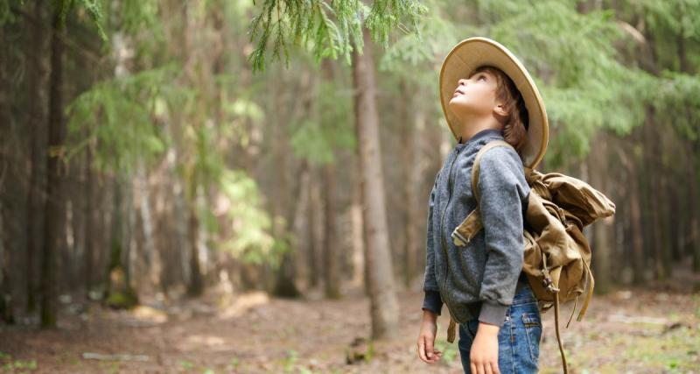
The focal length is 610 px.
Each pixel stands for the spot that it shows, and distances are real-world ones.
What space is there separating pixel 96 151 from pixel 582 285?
10.0 m

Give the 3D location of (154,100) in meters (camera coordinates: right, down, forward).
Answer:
(-3.36, -1.49, 10.44)

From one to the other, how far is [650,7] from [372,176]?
5684 millimetres

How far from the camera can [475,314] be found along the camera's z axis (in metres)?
2.59

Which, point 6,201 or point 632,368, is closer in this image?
point 632,368

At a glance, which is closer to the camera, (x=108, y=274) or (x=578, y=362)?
(x=578, y=362)

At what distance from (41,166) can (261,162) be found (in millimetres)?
19919

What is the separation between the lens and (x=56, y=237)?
36.4 feet

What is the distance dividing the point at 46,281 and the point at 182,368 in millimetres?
4173

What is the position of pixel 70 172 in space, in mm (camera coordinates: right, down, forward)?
(-6631, -332, 14422)

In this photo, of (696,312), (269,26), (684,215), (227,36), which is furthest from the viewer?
(684,215)

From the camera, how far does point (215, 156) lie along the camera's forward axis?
15.0 metres

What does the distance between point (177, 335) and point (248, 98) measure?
7.64 metres

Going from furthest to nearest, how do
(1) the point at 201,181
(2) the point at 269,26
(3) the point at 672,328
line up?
(1) the point at 201,181, (3) the point at 672,328, (2) the point at 269,26

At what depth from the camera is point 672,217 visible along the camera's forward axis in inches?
989

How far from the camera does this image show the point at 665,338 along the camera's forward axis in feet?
27.8

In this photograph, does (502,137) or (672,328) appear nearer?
(502,137)

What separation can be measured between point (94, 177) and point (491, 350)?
18378 mm

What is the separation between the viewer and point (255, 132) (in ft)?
65.8

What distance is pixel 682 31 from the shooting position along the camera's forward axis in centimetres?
1322

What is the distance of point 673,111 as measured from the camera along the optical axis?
12.3 metres

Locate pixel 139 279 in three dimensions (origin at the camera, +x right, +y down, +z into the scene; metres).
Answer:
(-5.92, 2.61, 17.09)

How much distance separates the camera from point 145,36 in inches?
506
